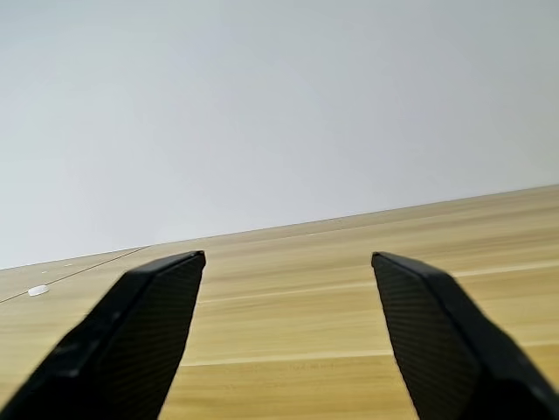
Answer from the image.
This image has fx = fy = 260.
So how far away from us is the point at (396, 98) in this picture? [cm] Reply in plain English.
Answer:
The distance from the camera to the point at (396, 98) is 52.5cm.
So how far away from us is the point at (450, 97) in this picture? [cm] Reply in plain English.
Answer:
Looking through the camera, the point at (450, 97) is about 51.5cm away.
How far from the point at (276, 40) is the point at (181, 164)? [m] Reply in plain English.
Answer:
Measured in 3D, the distance from the point at (181, 164) to the point at (276, 40) is 0.330m.
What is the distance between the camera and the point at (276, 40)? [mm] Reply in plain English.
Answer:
From where the picture was taken, the point at (276, 40) is about 526mm away.
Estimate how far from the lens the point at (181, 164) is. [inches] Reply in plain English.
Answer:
The camera is separated from the point at (181, 164) by 24.2in.
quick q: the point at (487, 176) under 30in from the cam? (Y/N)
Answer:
Y
